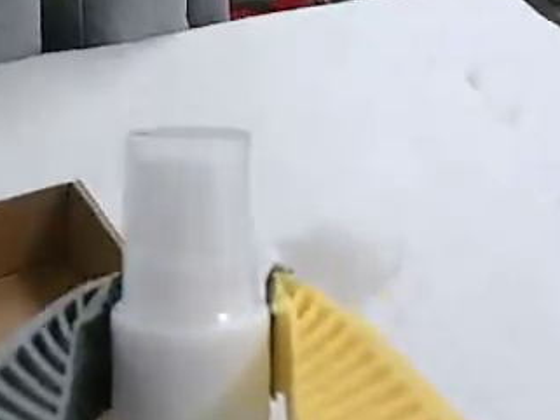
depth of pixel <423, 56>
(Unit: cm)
61.3 centimetres
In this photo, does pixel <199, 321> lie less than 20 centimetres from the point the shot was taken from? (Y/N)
Y
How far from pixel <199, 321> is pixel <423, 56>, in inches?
21.1 inches
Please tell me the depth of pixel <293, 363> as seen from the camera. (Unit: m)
0.107 metres
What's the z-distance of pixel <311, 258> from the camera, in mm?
429 millimetres
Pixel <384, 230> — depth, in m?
0.458 metres
